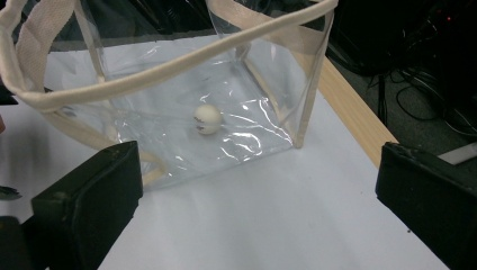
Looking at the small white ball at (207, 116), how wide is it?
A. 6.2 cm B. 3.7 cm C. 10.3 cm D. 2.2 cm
B. 3.7 cm
